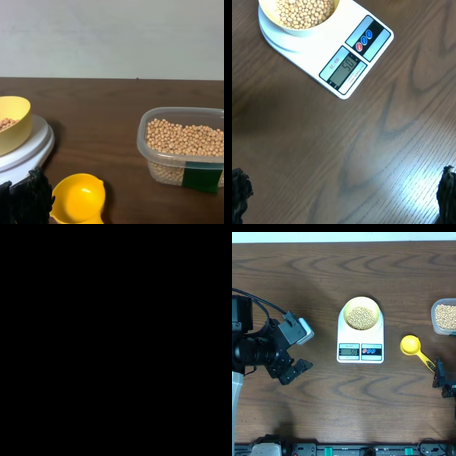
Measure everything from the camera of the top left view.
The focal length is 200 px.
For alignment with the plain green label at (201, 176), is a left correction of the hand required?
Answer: Nope
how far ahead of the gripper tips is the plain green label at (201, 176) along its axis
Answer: Measured along the approach axis, the fingertips are short of the plain green label at (201, 176) by 124 millimetres.
